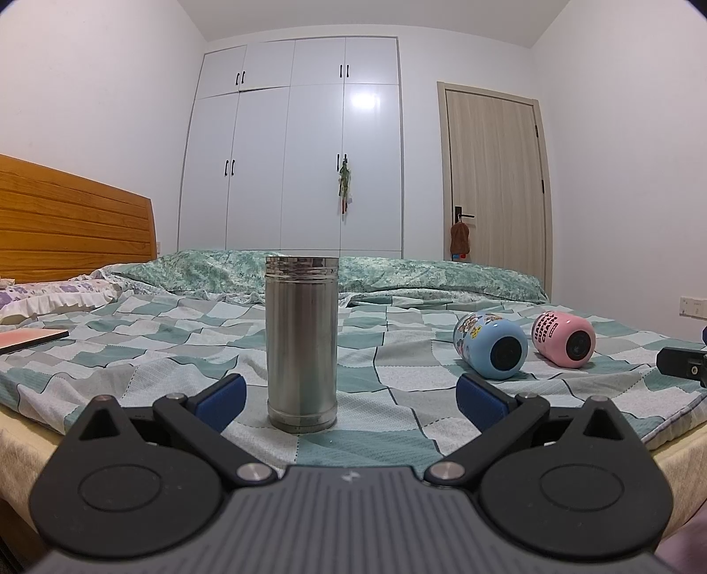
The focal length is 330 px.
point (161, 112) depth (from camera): 1.9 metres
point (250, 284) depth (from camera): 1.2 metres
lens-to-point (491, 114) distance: 2.3 metres
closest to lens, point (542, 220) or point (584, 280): point (584, 280)
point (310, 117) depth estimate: 2.3 metres
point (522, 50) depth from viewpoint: 2.2 metres
